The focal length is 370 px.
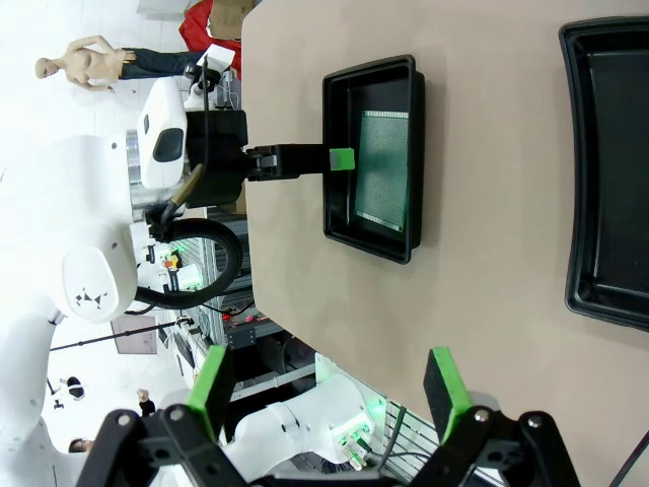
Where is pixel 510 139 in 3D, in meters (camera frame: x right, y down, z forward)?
(0.146, -0.090, 0.249)

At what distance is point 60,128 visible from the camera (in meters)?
2.358

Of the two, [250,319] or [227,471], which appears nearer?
[227,471]

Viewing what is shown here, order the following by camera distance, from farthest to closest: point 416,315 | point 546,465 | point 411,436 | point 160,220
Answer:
1. point 411,436
2. point 416,315
3. point 160,220
4. point 546,465

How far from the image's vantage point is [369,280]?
421mm

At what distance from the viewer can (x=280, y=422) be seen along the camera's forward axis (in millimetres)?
605

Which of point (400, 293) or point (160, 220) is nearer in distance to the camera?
point (160, 220)

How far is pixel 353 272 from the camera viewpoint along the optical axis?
0.444m

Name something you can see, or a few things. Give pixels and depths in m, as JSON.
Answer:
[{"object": "BCB", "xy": [384, 167], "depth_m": 0.368}]

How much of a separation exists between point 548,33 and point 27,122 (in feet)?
11.320

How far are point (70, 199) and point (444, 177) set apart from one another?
1.043 feet

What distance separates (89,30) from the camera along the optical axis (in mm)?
2311

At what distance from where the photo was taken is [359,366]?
0.462m

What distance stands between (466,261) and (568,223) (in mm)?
102

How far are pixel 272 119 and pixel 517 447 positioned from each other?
0.565 metres

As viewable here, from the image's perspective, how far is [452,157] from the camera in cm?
29.9

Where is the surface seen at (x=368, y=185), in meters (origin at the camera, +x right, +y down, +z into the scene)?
(0.049, -0.076, 0.393)

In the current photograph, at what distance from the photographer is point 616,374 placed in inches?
7.63
